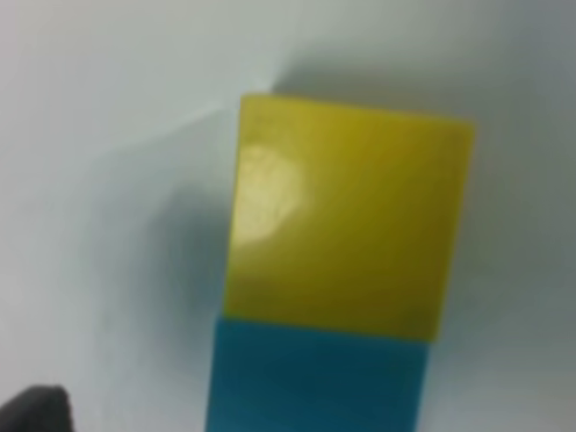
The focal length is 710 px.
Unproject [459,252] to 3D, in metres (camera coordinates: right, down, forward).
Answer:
(0.039, 0.008, 0.159)

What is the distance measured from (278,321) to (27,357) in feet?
0.260

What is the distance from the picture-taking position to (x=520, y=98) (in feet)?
0.493

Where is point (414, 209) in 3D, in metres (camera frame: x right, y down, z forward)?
(0.021, -0.001, 0.117)

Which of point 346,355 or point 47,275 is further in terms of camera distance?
point 47,275

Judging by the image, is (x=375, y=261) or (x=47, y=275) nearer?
(x=375, y=261)

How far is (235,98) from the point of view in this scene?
15.6 cm

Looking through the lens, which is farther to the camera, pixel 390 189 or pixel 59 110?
pixel 59 110

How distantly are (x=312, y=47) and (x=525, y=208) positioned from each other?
5.8 cm

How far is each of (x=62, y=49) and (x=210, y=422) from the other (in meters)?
0.086

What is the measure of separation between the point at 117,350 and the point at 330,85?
79 millimetres

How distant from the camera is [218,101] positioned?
0.157 metres

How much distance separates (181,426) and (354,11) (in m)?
0.104

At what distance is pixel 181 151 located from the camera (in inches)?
6.32

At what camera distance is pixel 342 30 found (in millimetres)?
152

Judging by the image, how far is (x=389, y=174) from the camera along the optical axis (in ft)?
0.381

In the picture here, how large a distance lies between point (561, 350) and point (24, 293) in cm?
12.5

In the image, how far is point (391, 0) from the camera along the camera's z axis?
0.491 ft

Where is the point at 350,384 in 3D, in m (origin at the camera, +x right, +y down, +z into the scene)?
(0.011, 0.030, 0.125)

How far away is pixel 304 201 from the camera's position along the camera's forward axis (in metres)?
0.118

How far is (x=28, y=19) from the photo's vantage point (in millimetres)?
157
